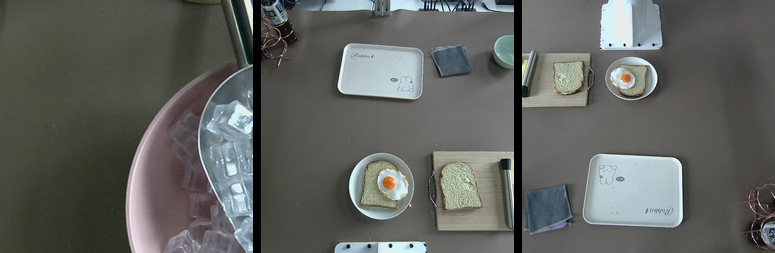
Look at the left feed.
Tell me if the pink ice bowl at column 162, row 225 is beyond 20 in from the camera.
no
Tell me if point column 175, row 214 is beyond 8 in from the camera.
yes
Tell me if point column 126, row 83 is beyond 9 in from the camera.
yes
